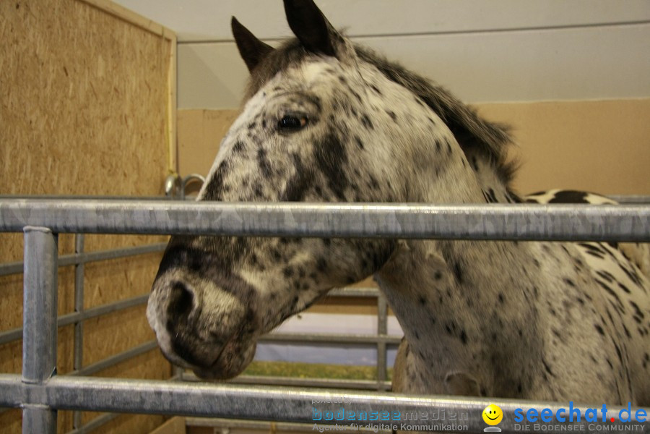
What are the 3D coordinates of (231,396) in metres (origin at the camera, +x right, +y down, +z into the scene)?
(-0.11, 0.22, 0.57)

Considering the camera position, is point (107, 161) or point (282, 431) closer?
point (107, 161)

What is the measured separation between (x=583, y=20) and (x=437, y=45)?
2.48 ft

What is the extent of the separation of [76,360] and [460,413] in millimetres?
1979

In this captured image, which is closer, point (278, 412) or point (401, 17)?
point (278, 412)

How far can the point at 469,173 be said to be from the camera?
0.98 meters

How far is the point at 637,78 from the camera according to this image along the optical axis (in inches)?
96.0

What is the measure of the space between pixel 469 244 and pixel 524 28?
2.08 m

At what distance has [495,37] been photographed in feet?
8.32

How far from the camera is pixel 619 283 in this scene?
4.43ft

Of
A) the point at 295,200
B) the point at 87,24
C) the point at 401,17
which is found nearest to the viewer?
the point at 295,200

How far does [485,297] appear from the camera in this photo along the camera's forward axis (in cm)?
91

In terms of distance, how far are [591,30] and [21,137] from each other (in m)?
2.74

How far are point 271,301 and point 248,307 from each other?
5cm

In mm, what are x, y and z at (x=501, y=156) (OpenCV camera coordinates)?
(413, -141, 1097)

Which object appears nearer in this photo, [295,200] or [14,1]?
[295,200]

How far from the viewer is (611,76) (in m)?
2.46

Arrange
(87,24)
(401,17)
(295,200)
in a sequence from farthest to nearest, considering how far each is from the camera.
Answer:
(401,17) → (87,24) → (295,200)

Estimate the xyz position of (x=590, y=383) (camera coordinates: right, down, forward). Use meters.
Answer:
(0.52, 0.32, 0.91)

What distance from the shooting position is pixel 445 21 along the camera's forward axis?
2578mm

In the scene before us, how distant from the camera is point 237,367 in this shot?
2.50ft

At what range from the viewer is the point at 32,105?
1.88m

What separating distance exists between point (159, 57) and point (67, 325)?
1.53 metres
